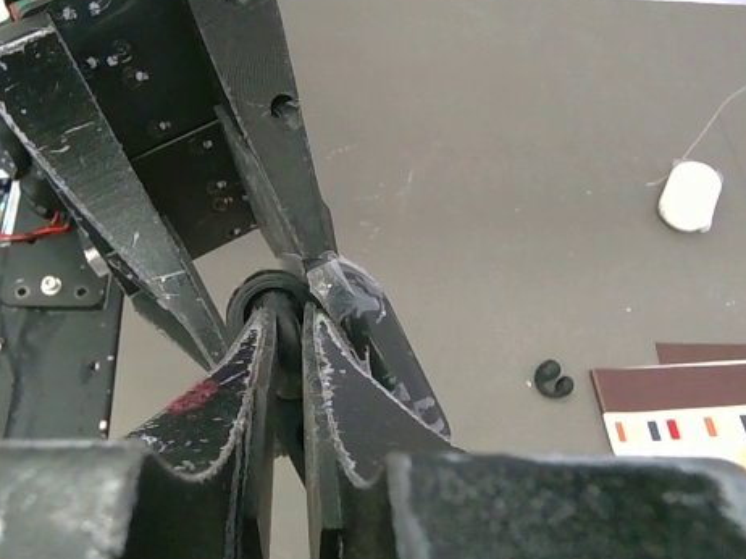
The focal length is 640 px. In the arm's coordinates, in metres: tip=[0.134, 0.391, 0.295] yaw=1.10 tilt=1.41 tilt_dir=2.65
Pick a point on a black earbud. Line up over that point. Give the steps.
Black earbud: at (554, 386)
Going straight down, the gripper lands at: (292, 325)
Error right in the image ≈ 0.211 m
Error up in the image ≈ 0.078 m (as if seen from straight overhead; perspective puts the point's pixel below the landing spot)
Image right, in the arm's axes = (cos(yaw), sin(yaw)) = (cos(1.10), sin(1.10)) = (0.454, 0.891)
Image up, in the arm's axes = (-sin(yaw), cos(yaw)) = (-0.891, 0.454)
Move = error right × image right + error up × image up = 0.211 × (0.454, 0.891) + 0.078 × (-0.891, 0.454) = (0.026, 0.223) m
Target = tip + move = (0.134, 0.391) + (0.026, 0.223) = (0.160, 0.614) m
Length of the move = √(0.026² + 0.223²) = 0.225 m
Lined up to begin with (within 0.02 m)? 0.225 ≥ 0.02, so no
